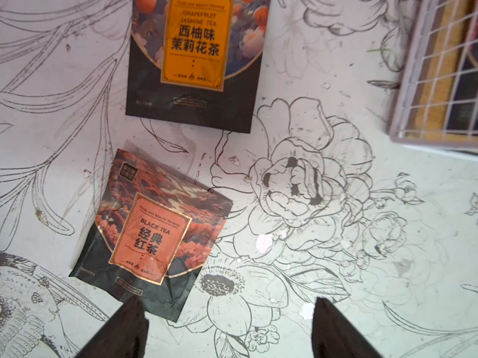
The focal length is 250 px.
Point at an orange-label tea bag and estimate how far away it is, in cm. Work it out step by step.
Location: (156, 227)
Opposite edges: (133, 274), (164, 206)
Span in pixels = √((164 − 133)² + (274 − 206)²) = 75 px
Physical span ≈ 4.9 cm
Distance from the camera = focal length × physical span / span in pixels = 250 × 4.9 / 75 = 16.3 cm
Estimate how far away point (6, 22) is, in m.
0.146
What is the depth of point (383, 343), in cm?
18.0
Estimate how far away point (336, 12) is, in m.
0.149
